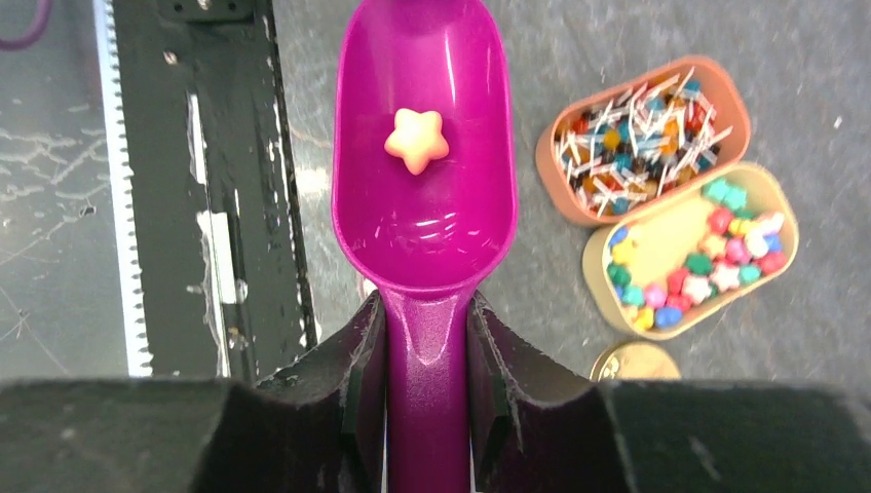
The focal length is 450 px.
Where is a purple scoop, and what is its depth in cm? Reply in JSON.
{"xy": [424, 226], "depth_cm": 15.4}
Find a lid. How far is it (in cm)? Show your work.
Position in the image: (633, 359)
Edges: (596, 362), (672, 359)
Apparent size = sqrt((672 - 596)^2 + (362 - 359)^2) = 76 px
True size: about 6.8 cm
Depth = focal length * true size / apparent size = 450 * 6.8 / 76 = 40.3 cm
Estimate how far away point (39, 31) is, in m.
0.332
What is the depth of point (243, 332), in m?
0.340
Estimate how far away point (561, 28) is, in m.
0.416
